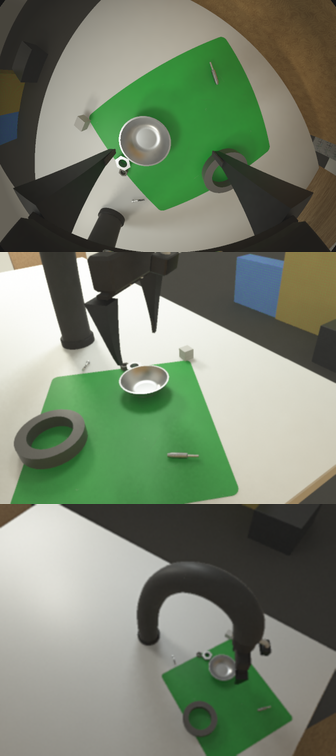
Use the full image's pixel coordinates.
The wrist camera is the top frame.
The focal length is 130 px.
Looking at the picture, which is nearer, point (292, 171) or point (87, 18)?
point (87, 18)

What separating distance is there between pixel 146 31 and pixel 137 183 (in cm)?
35.3

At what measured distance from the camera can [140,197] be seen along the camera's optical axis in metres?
0.30

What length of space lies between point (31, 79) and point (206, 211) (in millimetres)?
2115

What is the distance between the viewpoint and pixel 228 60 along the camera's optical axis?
0.754ft

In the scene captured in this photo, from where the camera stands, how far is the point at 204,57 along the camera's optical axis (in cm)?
23.0

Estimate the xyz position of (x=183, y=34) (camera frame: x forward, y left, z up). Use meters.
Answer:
(0.219, -0.032, 0.191)

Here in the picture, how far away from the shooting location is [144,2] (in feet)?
0.65

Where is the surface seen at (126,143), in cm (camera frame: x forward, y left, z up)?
(25.0, 8.4, -3.5)

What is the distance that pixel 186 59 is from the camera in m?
0.23

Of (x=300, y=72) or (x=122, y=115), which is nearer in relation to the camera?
(x=122, y=115)

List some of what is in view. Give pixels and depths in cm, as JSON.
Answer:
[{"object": "nut", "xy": [121, 164], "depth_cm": 26.9}, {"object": "bowl", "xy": [145, 141], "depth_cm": 26.1}, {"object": "block", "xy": [82, 122], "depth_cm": 23.1}, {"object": "bolt", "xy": [137, 200], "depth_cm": 29.5}, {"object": "plug", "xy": [214, 74], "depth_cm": 22.9}]

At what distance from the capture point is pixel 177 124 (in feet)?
0.85

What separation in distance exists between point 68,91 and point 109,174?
233mm

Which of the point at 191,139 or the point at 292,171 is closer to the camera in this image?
the point at 191,139

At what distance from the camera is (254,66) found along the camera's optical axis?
0.23 meters

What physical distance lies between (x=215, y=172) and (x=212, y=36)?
315 millimetres

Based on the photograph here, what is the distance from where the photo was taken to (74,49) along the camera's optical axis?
21.7 cm
